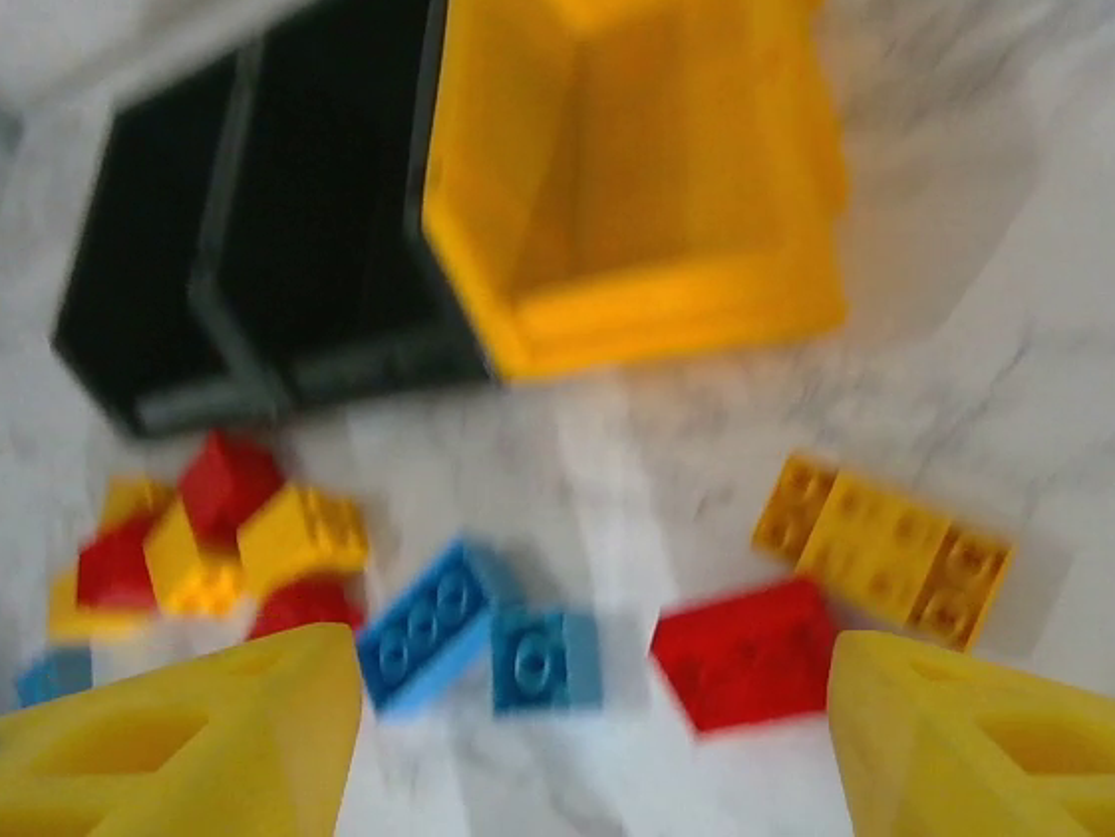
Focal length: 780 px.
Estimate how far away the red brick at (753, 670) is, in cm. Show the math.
Physical span ≈ 3.5 cm
Endpoints: (734, 594), (767, 723)
Span in the image = √((767 - 734)² + (723 - 594)²) = 133 px
Depth = focal length × physical span / span in the image = 780 × 3.5 / 133 = 20.5 cm
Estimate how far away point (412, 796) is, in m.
0.283
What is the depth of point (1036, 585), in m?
0.204
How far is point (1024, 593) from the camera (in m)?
0.205
